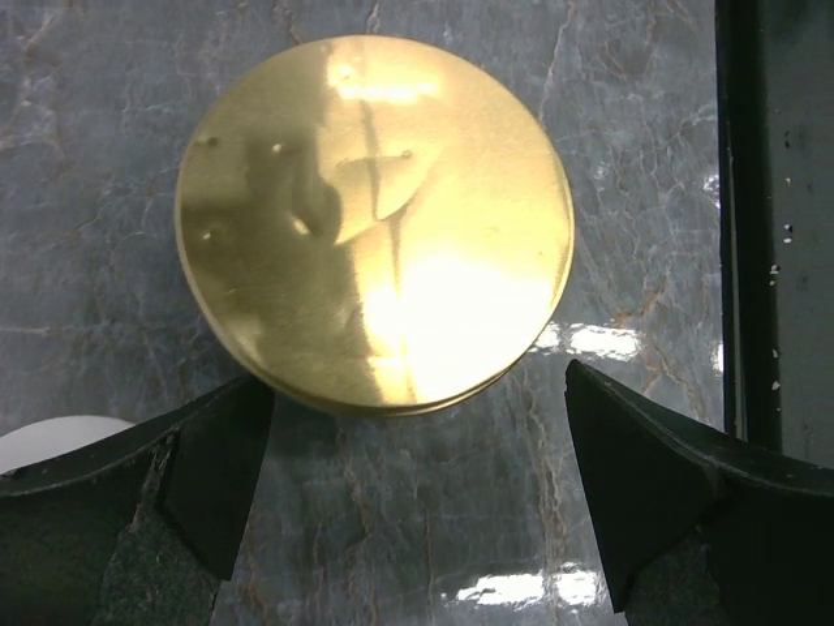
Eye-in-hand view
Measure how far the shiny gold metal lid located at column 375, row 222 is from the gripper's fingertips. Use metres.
0.061 m.
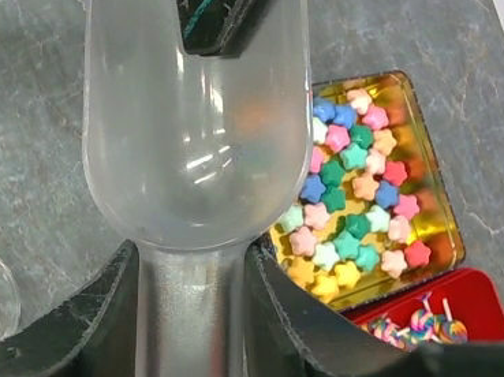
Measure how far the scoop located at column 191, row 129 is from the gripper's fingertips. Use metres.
0.037 m.
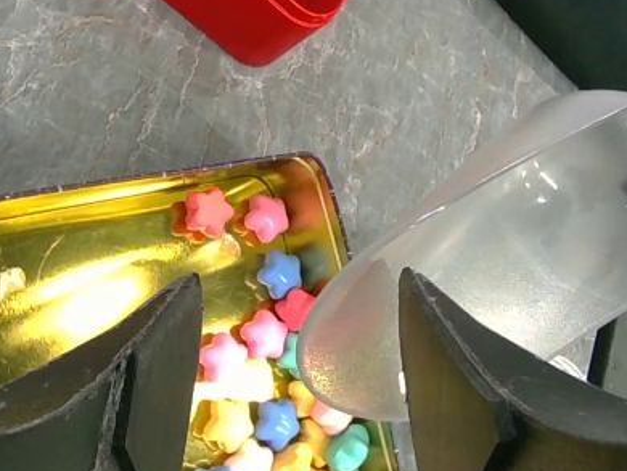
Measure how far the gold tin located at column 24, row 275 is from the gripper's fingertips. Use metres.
0.153 m.
